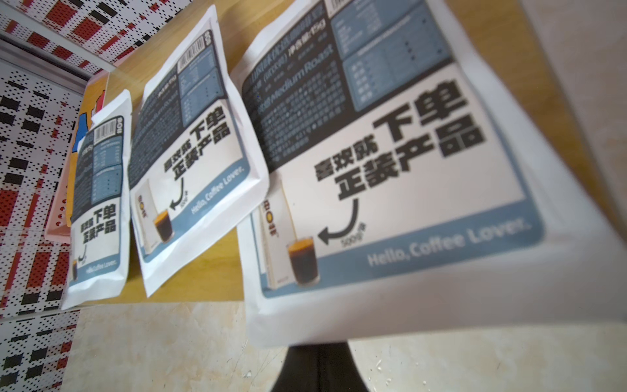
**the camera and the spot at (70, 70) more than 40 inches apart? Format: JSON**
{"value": false}

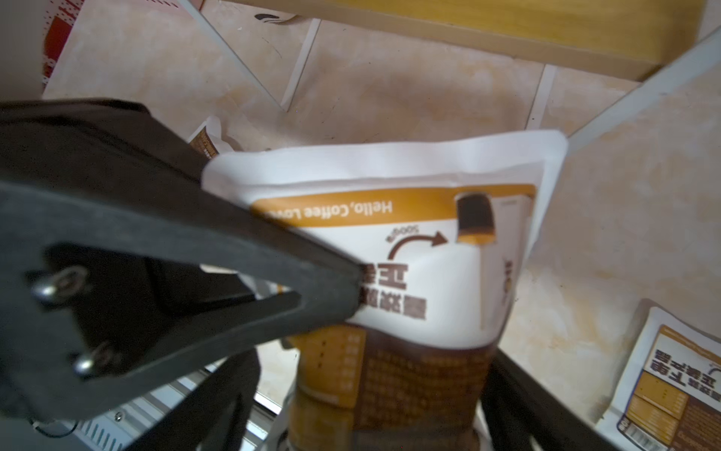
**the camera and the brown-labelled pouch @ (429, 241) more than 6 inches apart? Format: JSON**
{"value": false}

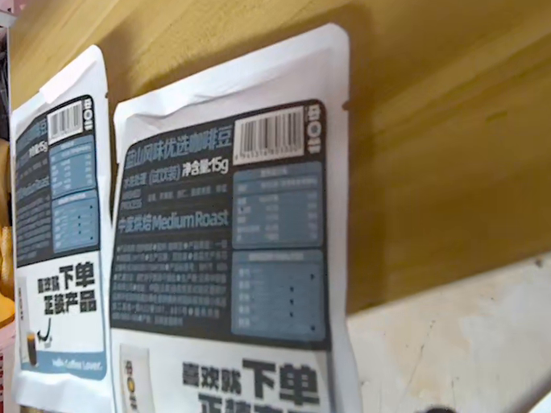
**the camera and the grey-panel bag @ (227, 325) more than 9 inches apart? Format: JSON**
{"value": false}

